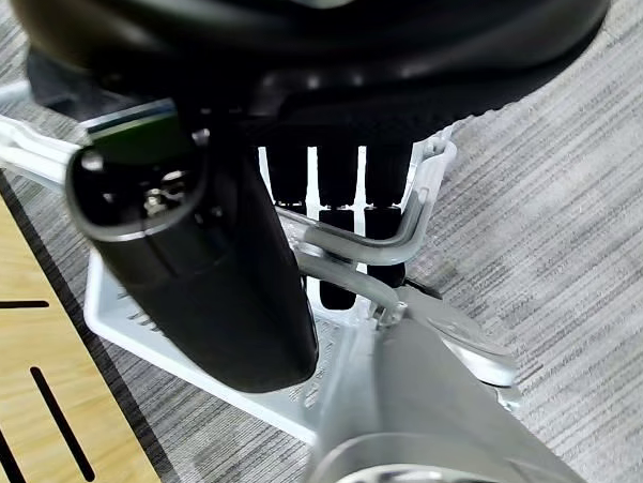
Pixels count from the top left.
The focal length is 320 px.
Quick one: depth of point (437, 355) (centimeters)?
16.1
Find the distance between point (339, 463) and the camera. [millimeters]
88
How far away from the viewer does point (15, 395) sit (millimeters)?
456
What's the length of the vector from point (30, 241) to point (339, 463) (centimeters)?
97.6
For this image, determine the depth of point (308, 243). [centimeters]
10.5
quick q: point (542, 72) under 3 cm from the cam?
No
